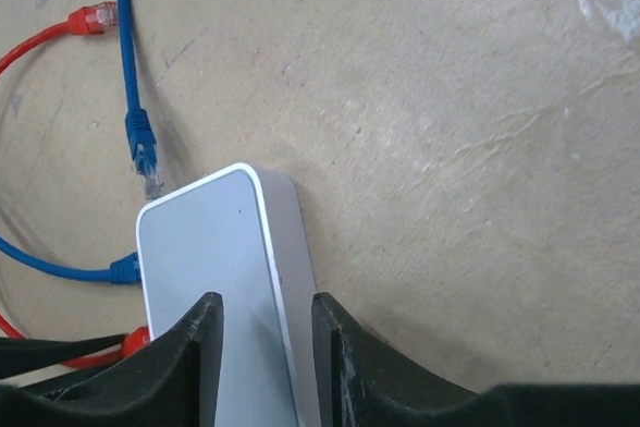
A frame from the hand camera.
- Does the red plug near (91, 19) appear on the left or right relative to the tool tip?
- Left, as far as I can tell.
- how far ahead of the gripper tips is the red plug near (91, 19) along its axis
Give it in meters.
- That'd be 0.177 meters.
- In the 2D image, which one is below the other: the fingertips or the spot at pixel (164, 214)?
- In the 2D image, the fingertips are below the spot at pixel (164, 214).
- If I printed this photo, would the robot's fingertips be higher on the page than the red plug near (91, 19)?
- No.
